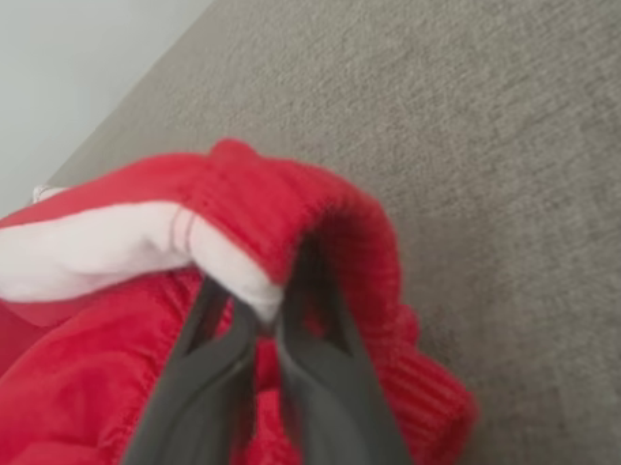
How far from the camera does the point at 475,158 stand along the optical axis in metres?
0.13

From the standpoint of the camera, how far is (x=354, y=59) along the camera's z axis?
17.6cm

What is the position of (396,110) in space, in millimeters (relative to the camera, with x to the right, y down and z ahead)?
(20, -28, 153)

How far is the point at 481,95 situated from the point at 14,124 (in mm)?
542

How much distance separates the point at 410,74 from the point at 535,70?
0.03 meters

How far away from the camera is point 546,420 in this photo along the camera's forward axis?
10.2cm

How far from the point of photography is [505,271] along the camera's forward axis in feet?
0.38

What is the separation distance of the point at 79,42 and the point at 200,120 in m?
0.32

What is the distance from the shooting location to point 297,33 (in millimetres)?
209

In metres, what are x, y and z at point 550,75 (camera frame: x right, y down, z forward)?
(0.044, -0.029, 0.124)

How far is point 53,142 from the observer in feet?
1.98

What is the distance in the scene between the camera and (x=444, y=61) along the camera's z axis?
0.484ft

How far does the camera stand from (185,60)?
0.967 ft

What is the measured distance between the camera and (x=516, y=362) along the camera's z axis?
10.9 centimetres

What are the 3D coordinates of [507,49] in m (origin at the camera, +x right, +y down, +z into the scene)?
(0.039, -0.037, 0.134)
